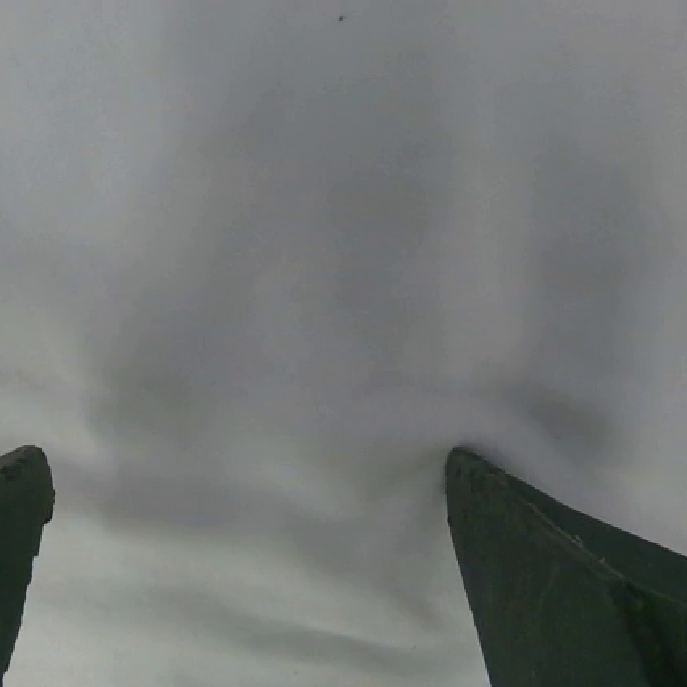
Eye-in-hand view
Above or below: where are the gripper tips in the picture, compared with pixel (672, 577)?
above

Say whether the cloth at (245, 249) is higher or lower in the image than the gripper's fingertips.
higher

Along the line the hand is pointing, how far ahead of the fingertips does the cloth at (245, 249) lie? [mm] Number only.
34

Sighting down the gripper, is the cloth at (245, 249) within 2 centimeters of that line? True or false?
false

